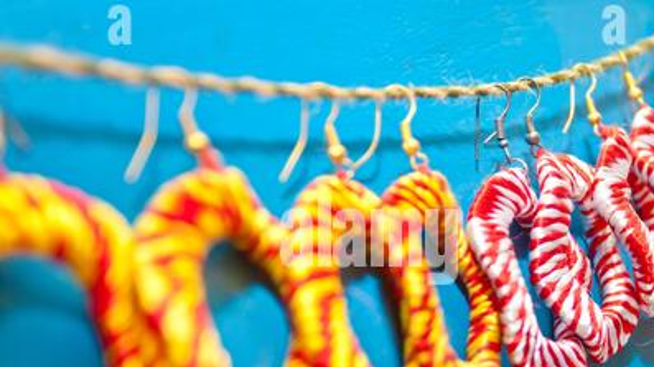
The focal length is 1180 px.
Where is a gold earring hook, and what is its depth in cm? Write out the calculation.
Pixel: (145, 137)
Edges: (130, 183), (158, 89)
Apparent size = √((158 - 130)² + (183 - 89)²) = 98 px
Real size ≈ 1.9 cm
Distance = focal length × real size / apparent size = 1180 × 1.9 / 98 = 22.9 cm
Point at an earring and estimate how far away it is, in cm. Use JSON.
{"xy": [195, 329], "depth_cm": 20.5}
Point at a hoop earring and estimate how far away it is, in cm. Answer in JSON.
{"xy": [513, 287], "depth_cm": 26.0}
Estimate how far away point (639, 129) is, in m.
0.31
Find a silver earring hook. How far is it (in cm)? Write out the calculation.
Pixel: (529, 117)
Edges: (531, 78), (532, 155)
Apparent size = √((532 - 531)² + (155 - 78)²) = 77 px
Real size ≈ 1.8 cm
Distance = focal length × real size / apparent size = 1180 × 1.8 / 77 = 27.6 cm
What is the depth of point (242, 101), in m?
0.24
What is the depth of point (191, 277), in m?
0.21
